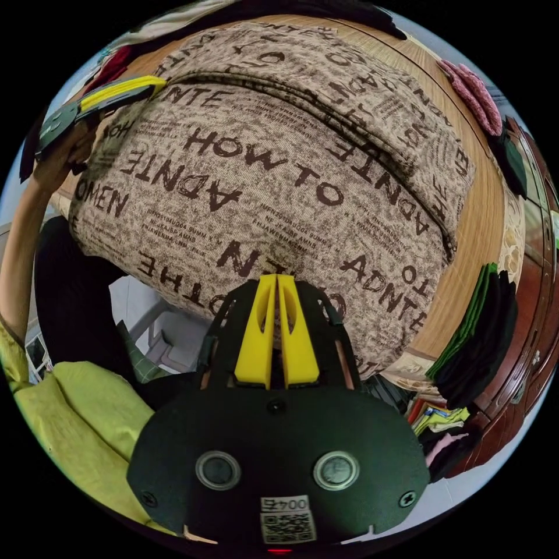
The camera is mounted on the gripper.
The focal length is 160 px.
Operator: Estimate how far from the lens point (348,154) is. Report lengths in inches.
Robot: Its depth is about 5.9 inches.
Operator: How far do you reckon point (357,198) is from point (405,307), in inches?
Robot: Just about 7.0 inches.
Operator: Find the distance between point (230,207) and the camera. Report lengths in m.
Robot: It's 0.157 meters away.
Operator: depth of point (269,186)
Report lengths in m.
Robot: It's about 0.155 meters away.
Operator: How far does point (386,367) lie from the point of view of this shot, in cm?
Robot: 23.5 centimeters, roughly.
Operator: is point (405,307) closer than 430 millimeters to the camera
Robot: Yes.
